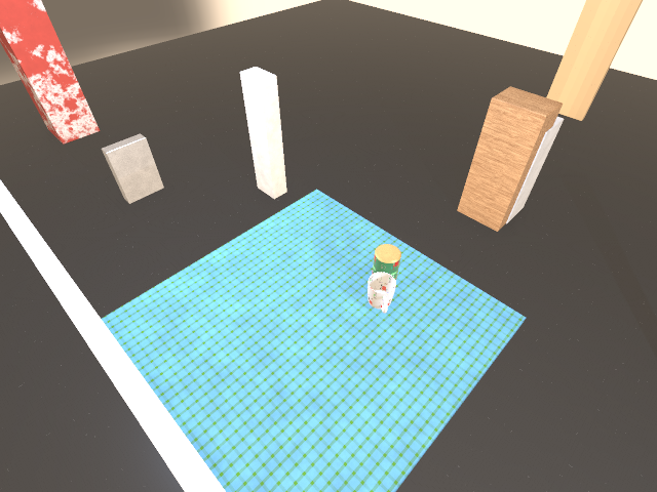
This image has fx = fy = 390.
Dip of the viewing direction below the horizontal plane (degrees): 45
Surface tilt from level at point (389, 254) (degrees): 0
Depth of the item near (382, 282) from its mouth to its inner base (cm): 7.4
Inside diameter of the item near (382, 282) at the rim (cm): 7.3
